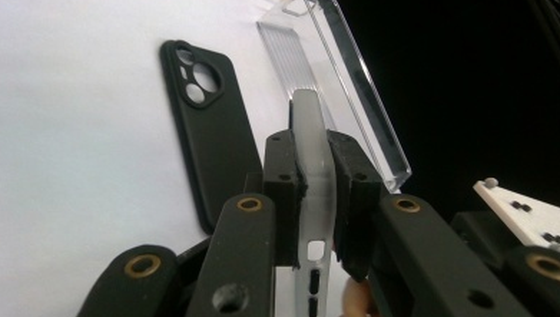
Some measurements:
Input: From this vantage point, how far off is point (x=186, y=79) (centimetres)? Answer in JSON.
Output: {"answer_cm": 25.4}
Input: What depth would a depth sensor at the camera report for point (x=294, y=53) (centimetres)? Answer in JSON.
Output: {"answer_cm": 42.6}
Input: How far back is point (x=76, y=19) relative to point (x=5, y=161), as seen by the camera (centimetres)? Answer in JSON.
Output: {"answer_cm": 5.4}
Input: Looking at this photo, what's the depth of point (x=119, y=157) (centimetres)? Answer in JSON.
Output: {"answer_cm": 20.2}
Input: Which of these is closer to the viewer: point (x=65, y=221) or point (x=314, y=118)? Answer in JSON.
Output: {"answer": "point (x=314, y=118)"}
